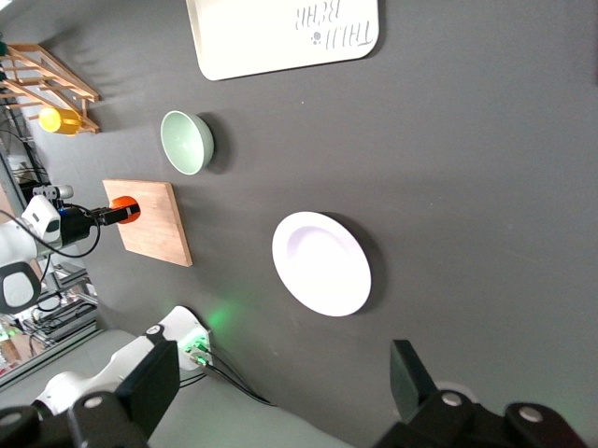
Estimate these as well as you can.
Question: I'm curious how wide the plate at pixel (320, 261) is. No need to be exact.
Answer: 0.22 m.

Question: From this vantage point, how far off is the board at pixel (244, 37)? No need to be exact.
Answer: 0.63 m.

Question: What's the distance from my viewpoint to the plate at pixel (320, 261)? No need to be exact.
Answer: 0.71 m.

